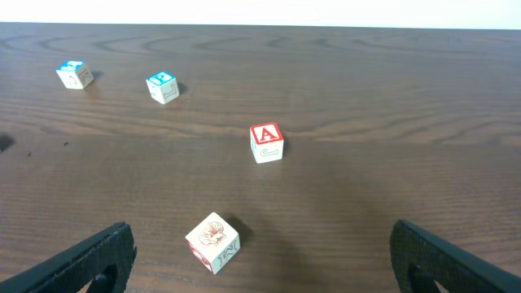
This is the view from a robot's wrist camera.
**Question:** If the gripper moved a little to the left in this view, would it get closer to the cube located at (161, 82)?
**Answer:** Yes

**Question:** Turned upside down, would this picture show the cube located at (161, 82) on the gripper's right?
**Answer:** Yes

